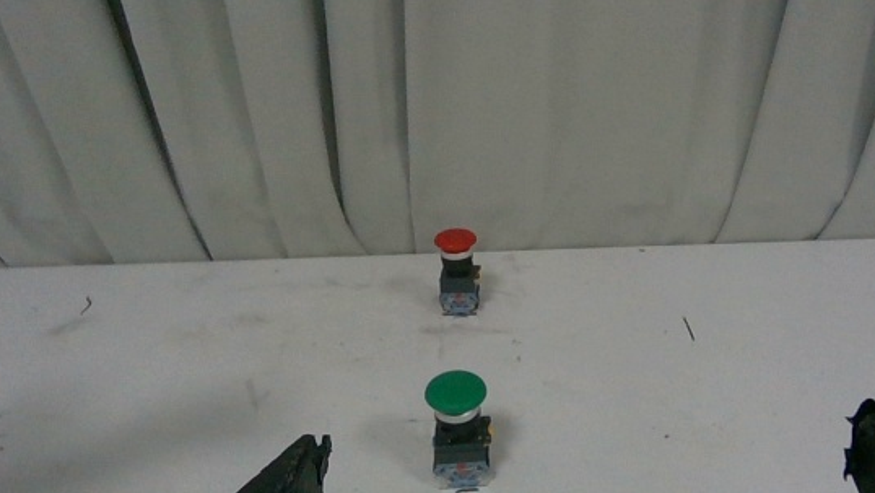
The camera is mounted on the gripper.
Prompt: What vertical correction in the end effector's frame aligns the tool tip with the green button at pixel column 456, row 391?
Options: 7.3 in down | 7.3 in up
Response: 7.3 in down

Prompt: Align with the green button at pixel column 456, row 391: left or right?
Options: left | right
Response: left

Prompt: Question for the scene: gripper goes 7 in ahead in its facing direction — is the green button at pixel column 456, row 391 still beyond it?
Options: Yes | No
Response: Yes

